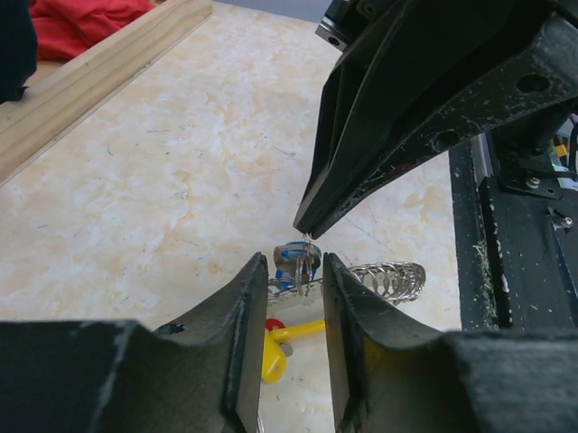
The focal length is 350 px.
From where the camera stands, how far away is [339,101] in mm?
153

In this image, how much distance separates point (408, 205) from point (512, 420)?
0.351 metres

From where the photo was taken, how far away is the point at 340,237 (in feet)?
1.072

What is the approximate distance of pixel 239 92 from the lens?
0.456 meters

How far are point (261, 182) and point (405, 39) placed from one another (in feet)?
0.877

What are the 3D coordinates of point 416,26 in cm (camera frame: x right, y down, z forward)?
(3.4, -5.3, 9.7)

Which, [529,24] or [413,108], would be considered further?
[413,108]

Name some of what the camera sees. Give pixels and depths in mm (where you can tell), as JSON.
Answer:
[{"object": "yellow tag", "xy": [273, 350], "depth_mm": 235}, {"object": "keyring", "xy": [306, 267]}, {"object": "blue key", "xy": [289, 262], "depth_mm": 172}, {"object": "wire coil", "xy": [388, 280]}, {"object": "black base rail", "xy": [515, 244], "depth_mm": 343}]

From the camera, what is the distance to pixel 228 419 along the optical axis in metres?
0.073

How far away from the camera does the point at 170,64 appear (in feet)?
1.574

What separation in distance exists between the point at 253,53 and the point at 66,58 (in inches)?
9.69

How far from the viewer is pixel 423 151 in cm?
12.8

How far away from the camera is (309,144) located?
406 mm

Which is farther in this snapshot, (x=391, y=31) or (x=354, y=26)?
(x=354, y=26)

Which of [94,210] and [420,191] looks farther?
[420,191]

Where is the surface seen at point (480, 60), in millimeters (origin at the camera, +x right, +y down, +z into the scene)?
(54, -46, 102)

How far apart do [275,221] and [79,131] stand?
0.778 ft

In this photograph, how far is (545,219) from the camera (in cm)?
36.5
